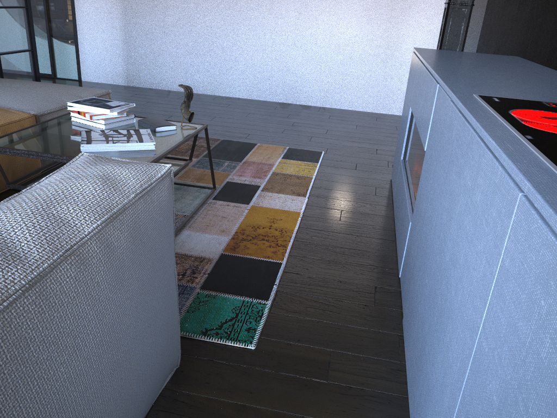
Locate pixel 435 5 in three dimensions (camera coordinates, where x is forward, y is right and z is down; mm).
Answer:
(4710, 1537, -2014)

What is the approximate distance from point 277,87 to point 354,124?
114 centimetres

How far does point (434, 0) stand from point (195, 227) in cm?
371

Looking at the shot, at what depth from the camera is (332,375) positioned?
150 centimetres

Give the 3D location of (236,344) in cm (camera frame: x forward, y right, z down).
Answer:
(159, -14, 44)

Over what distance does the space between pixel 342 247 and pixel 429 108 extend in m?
0.77

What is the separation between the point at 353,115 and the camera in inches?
197

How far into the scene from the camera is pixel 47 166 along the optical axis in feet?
7.85

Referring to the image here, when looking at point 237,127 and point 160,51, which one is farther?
point 160,51

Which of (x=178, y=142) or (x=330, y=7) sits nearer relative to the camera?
(x=178, y=142)

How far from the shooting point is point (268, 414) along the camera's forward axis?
1.34 meters

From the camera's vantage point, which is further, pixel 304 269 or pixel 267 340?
pixel 304 269

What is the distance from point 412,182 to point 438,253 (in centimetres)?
99

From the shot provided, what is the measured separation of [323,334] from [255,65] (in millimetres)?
4128

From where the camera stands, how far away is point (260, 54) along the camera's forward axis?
520 cm

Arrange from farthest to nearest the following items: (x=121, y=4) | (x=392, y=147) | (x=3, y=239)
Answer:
(x=121, y=4)
(x=392, y=147)
(x=3, y=239)

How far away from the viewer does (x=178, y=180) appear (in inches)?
115

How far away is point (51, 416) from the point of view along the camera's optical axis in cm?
76

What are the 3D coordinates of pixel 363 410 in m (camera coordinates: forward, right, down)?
(1.38, 0.24, 0.57)

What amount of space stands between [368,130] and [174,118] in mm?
1773

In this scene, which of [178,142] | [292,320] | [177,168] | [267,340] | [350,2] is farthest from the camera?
[350,2]

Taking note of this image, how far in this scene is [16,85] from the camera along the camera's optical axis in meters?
3.19

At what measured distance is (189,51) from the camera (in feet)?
17.5
